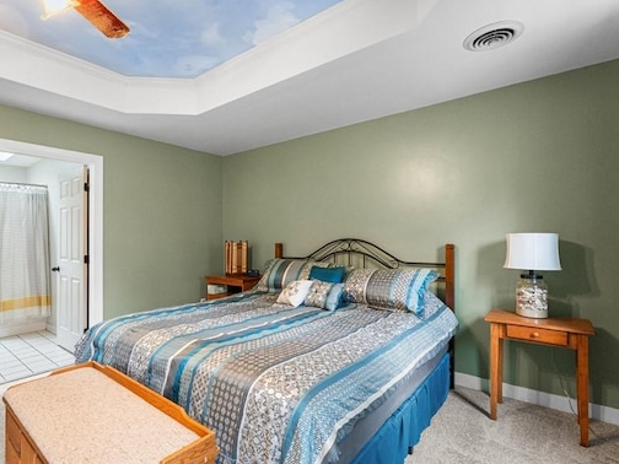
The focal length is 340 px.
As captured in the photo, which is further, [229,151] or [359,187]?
[229,151]

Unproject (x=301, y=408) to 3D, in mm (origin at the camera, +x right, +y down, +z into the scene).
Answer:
(-35, 680, 1317)

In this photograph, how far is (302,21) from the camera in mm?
2425

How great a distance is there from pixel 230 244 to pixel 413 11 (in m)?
3.17

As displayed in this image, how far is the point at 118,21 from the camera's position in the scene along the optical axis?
4.86 feet

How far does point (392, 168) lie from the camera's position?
11.4ft

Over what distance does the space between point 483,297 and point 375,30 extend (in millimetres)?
2252

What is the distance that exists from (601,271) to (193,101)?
3.62 m

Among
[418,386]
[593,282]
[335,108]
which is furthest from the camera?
[335,108]

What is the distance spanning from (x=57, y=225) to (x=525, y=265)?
5291 mm

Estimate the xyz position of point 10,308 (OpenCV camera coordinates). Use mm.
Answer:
(-4179, 1072, 4510)

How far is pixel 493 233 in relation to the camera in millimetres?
2968

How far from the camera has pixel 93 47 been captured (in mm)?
2607

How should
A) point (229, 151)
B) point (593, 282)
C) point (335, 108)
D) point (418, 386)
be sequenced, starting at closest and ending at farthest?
point (418, 386) → point (593, 282) → point (335, 108) → point (229, 151)

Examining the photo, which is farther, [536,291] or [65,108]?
[65,108]

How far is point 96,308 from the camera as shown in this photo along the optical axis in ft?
11.6

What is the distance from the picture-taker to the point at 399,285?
2784 mm

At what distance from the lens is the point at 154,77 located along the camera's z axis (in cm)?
318

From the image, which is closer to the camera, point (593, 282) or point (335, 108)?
point (593, 282)

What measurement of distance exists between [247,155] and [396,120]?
2.09 metres

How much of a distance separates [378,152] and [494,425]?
2485mm

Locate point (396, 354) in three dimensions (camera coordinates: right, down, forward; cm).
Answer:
(48, 69, 196)

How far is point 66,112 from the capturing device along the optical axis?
3113 mm
